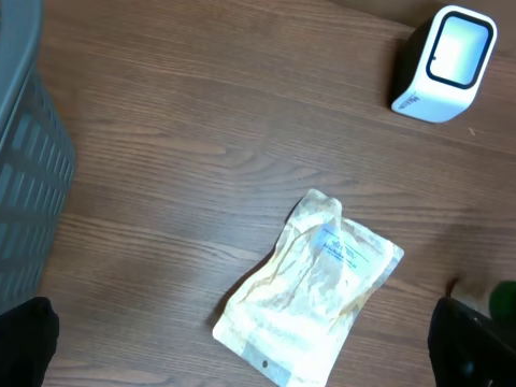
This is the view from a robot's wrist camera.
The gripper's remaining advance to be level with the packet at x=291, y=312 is 24cm.
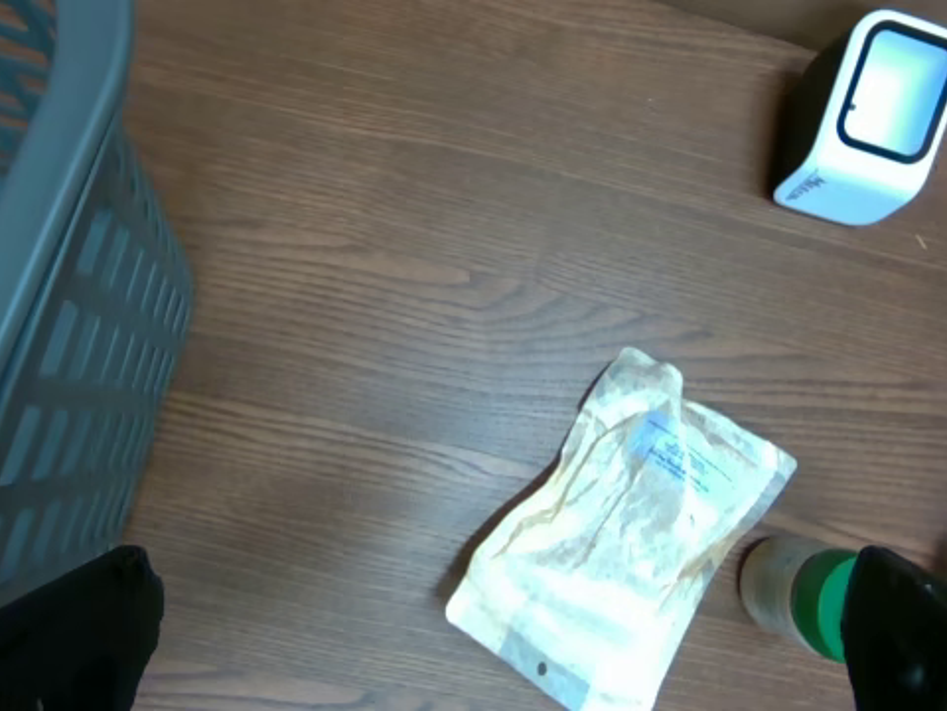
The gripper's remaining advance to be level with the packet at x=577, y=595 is 23cm.
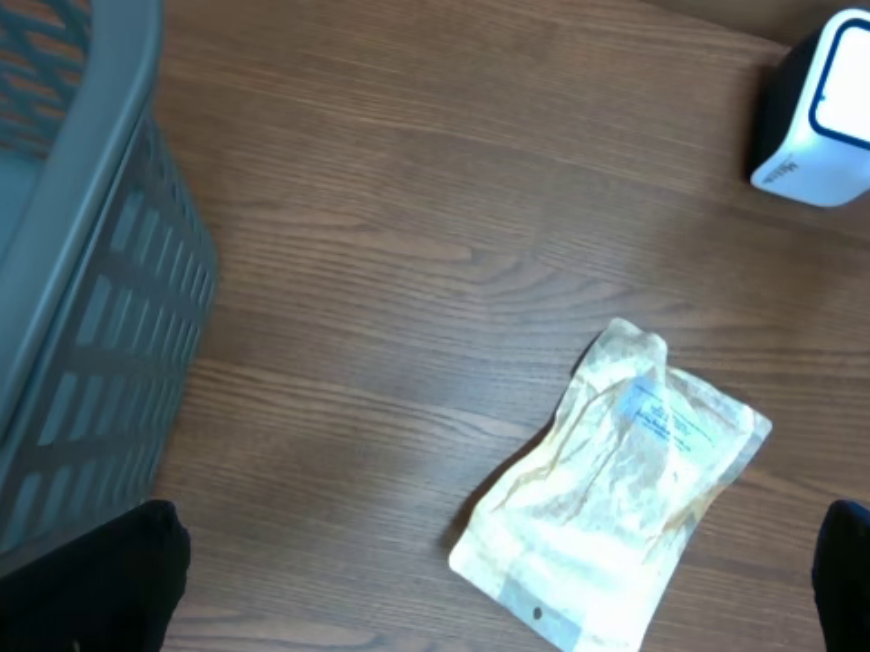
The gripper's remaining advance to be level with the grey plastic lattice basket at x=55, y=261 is 8cm.
